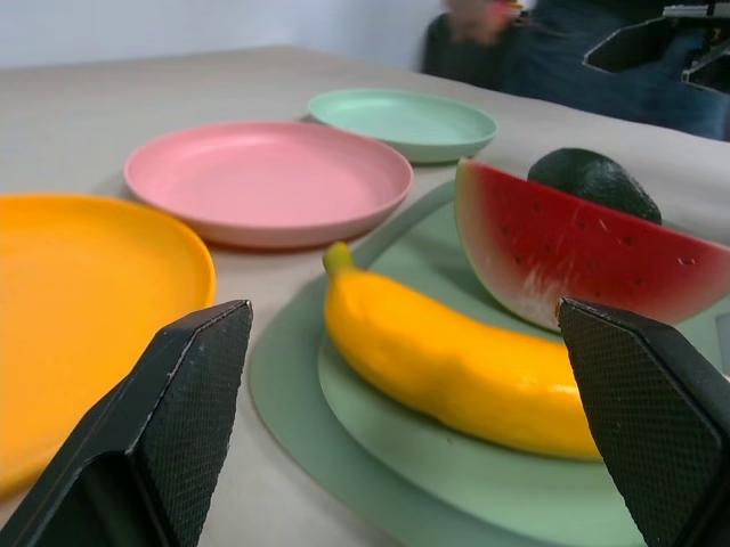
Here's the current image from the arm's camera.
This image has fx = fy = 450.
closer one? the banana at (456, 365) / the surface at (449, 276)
banana at (456, 365)
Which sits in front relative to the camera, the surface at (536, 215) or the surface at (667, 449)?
surface at (667, 449)
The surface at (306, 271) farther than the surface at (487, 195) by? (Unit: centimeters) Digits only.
4.1
